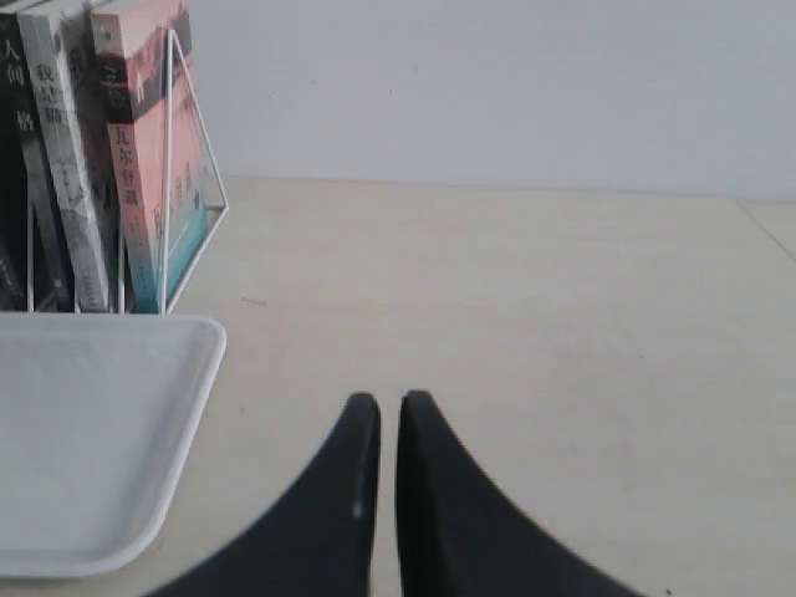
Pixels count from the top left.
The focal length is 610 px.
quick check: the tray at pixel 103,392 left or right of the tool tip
To bring the tool in line with the tray at pixel 103,392, nudge it left.

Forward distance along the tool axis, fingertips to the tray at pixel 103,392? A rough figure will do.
Along where the gripper points, the separation between its tips and the tray at pixel 103,392 is 9 inches.

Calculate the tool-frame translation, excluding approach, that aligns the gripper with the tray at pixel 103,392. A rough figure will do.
The in-plane displacement from the gripper axis to the tray at pixel 103,392 amounts to 7 inches to the left and 5 inches down.

